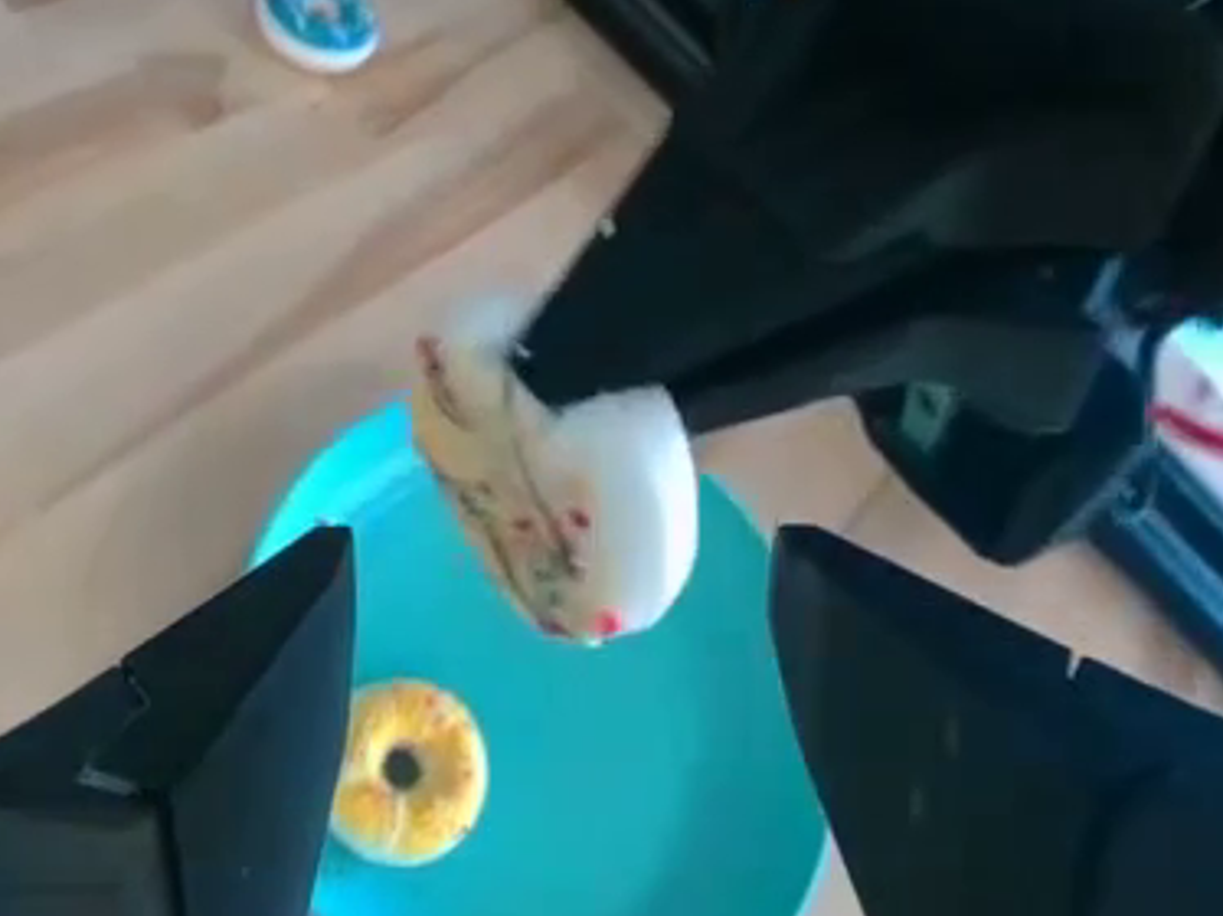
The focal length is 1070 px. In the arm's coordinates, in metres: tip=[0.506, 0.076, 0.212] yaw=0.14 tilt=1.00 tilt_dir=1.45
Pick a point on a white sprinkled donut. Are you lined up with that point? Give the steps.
White sprinkled donut: pixel (560, 495)
Going straight down, the gripper lands at: (220, 905)
Offset right in the picture ≈ 0.004 m
Offset up in the picture ≈ 0.019 m
Picture right, in the arm's axes = (cos(yaw), sin(yaw)) = (cos(0.14), sin(0.14)) = (0.990, 0.140)
Picture up, in the arm's axes = (-sin(yaw), cos(yaw)) = (-0.140, 0.990)
Move = offset right * picture right + offset up * picture up = 0.004 * (0.990, 0.140) + 0.019 * (-0.140, 0.990) = (0.001, 0.019) m
New position = tip + move = (0.506, 0.076) + (0.001, 0.019) = (0.507, 0.095) m
Length of the move = sqrt(0.001^2 + 0.019^2) = 0.019 m
Lined up (within 0.02 m)? 0.019 < 0.02, so yes
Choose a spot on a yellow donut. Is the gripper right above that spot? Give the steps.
Yellow donut: pixel (403, 763)
Going straight down, the gripper lands at: (220, 905)
Offset right in the picture ≈ 0.043 m
Offset up in the picture ≈ 0.037 m
Picture right, in the arm's axes = (cos(yaw), sin(yaw)) = (cos(0.14), sin(0.14)) = (0.990, 0.140)
Picture up, in the arm's axes = (-sin(yaw), cos(yaw)) = (-0.140, 0.990)
Move = offset right * picture right + offset up * picture up = 0.043 * (0.990, 0.140) + 0.037 * (-0.140, 0.990) = (0.037, 0.043) m
New position = tip + move = (0.506, 0.076) + (0.037, 0.043) = (0.543, 0.119) m
Length of the move = sqrt(0.037^2 + 0.043^2) = 0.057 m
Lined up (within 0.02 m)? 0.057 >= 0.02, so no
